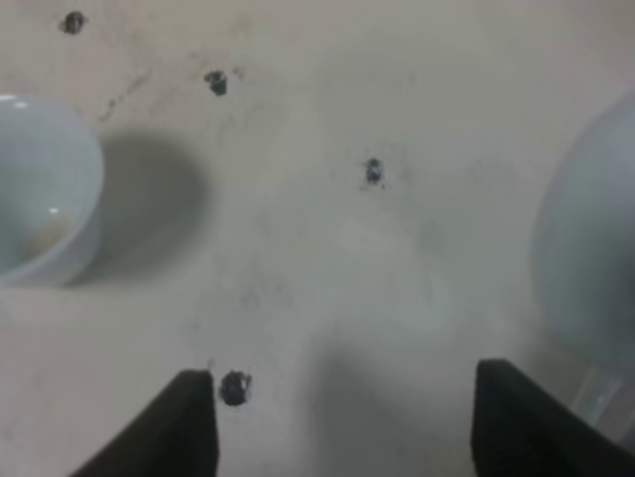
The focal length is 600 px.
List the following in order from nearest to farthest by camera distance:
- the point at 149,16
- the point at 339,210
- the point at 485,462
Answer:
the point at 485,462 < the point at 339,210 < the point at 149,16

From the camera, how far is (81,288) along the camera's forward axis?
0.194 meters

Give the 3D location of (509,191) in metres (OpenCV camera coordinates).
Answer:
(0.064, -0.017, 0.206)

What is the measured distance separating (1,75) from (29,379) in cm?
12.1

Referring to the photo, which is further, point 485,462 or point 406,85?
point 406,85

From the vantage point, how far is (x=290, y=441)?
173 millimetres

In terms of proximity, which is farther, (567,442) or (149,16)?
(149,16)

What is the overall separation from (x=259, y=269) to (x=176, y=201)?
0.039 meters

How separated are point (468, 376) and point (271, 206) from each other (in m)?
0.084

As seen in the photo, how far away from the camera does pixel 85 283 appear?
19.5 centimetres

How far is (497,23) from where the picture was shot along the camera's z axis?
23.8cm

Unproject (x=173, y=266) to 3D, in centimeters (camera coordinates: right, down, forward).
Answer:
(-4.8, 0.8, 19.7)

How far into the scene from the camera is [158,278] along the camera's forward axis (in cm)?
19.5

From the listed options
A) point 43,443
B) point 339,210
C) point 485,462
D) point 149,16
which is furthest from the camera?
point 149,16

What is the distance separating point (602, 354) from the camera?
7.18 inches

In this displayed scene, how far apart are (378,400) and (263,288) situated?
5.0 cm

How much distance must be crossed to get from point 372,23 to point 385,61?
0.063 feet

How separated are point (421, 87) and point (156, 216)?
10.7cm

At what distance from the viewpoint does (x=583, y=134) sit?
0.215 m

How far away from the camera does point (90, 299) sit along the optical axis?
19.3 cm

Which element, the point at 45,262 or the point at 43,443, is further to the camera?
the point at 43,443

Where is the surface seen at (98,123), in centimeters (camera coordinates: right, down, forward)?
(-8.1, -4.3, 22.2)

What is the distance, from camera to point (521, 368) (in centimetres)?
18.1
